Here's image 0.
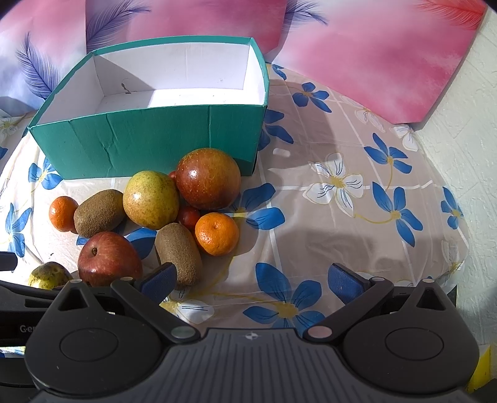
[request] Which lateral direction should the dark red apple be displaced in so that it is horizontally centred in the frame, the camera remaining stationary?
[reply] Right
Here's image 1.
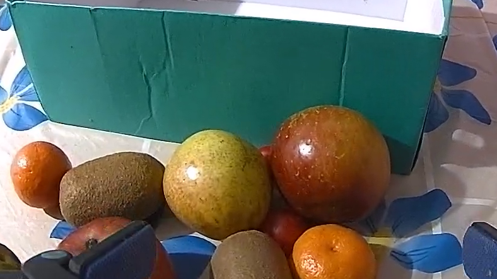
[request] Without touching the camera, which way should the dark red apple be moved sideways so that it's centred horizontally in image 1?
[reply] Left
